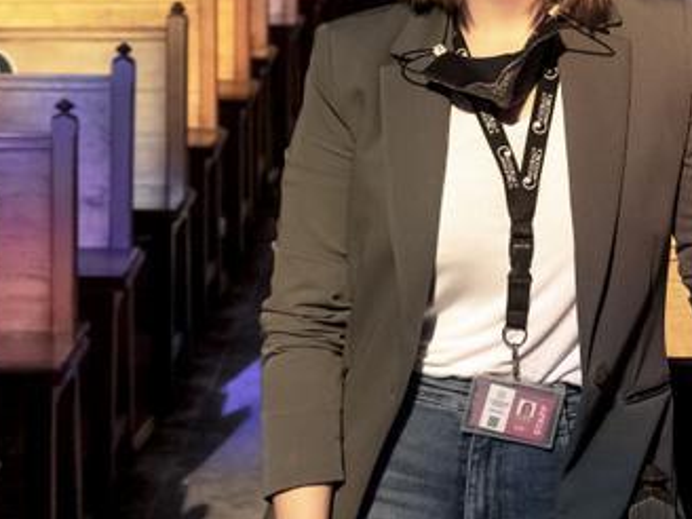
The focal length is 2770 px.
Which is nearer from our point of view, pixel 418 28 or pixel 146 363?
pixel 418 28

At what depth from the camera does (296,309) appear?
9.10ft

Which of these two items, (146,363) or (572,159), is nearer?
(572,159)

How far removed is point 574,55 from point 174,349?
14.6 feet

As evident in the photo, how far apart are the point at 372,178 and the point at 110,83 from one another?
3.47m

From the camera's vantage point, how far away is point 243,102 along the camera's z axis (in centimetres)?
825

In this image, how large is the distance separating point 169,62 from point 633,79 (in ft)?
13.6

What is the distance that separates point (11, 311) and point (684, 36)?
3.02 meters

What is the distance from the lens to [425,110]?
2.74m

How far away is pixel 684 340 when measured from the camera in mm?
4502

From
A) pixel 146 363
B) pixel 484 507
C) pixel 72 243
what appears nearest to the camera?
pixel 484 507

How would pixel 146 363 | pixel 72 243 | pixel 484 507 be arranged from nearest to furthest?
pixel 484 507, pixel 72 243, pixel 146 363

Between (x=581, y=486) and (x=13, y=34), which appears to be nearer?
(x=581, y=486)

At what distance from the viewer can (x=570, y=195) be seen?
8.89ft

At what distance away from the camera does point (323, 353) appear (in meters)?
2.77

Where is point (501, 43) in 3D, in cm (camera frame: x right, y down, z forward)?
(16, -22, 281)

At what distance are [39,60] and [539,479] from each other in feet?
14.2

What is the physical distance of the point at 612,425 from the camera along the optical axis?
2.71 metres

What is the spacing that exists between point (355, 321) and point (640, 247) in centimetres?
29

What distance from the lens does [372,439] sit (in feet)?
8.81

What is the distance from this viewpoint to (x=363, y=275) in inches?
108

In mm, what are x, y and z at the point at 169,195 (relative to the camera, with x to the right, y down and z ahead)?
(-438, -161, 6942)

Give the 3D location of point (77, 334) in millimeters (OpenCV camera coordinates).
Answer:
(-536, 149, 5588)
